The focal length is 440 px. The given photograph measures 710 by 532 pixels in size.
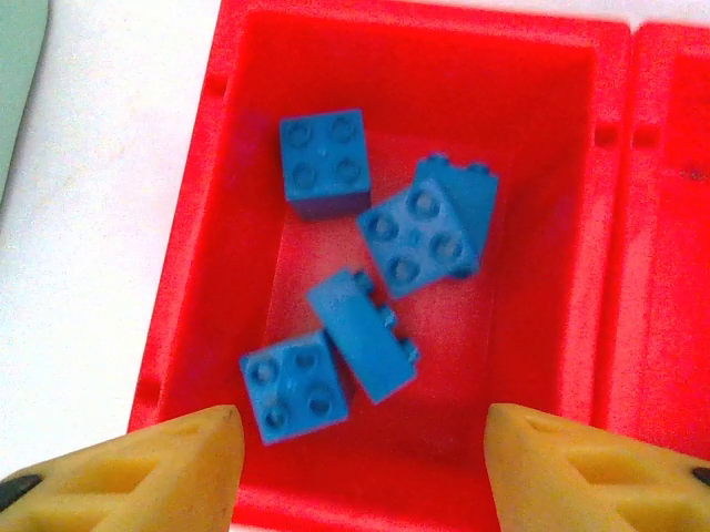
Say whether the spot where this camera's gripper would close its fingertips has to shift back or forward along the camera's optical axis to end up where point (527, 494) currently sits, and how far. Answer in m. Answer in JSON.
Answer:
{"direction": "back", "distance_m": 0.022}

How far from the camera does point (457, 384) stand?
7.28 inches

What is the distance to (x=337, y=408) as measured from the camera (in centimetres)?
15.2

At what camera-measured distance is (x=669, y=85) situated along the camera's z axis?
0.117 m

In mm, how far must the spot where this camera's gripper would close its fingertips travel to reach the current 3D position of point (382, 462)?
95

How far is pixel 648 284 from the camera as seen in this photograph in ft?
0.368

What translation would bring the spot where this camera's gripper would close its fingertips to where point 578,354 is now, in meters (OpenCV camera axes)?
(0.056, -0.012, 0.018)

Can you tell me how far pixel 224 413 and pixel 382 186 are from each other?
5.24 inches

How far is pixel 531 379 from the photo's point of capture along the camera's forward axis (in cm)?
13.0

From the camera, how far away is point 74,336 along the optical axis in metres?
0.203

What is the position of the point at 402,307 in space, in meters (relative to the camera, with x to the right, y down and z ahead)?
(0.020, 0.018, 0.190)

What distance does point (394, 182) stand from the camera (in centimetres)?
19.5

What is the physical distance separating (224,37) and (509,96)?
0.094 meters

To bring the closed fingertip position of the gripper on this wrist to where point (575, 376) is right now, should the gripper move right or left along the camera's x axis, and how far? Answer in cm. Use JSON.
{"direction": "right", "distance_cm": 5.5}

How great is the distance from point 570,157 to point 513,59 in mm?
34

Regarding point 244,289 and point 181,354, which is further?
point 244,289

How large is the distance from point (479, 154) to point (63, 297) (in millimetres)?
205

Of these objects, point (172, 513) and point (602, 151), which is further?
point (602, 151)

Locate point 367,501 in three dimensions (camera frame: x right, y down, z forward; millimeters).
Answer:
(4, 80, 147)

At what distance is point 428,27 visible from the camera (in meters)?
0.124

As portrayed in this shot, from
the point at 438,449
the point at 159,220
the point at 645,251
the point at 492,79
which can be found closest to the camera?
the point at 645,251

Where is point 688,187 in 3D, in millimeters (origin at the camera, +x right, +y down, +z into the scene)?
(144, -34, 187)

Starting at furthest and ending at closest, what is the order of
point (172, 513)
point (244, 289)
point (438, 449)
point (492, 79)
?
point (438, 449)
point (244, 289)
point (492, 79)
point (172, 513)

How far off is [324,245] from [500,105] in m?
0.091

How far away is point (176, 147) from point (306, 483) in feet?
0.528

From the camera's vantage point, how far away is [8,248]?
8.28 inches

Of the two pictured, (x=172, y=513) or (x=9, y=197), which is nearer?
(x=172, y=513)
